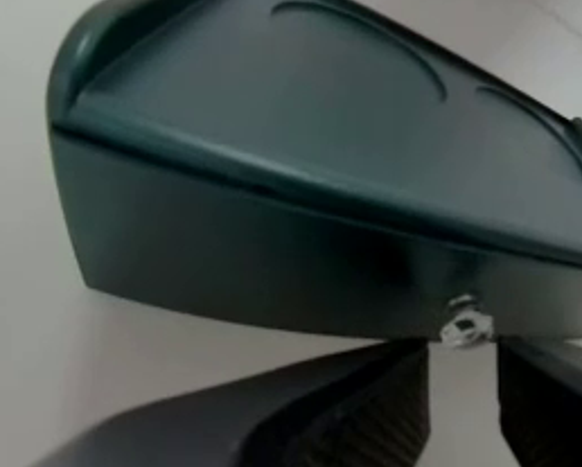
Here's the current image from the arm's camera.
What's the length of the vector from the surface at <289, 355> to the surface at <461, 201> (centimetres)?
They're about 8.4 cm apart.
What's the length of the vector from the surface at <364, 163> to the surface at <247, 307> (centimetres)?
They're about 6.5 cm apart.
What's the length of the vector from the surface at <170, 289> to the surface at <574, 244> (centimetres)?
They're about 13.8 cm apart.
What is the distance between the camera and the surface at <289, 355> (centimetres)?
Close to 13.1 cm.
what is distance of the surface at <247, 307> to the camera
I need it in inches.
Close to 4.8 in.
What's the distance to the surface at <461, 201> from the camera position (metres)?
Somewhere near 0.089 m.
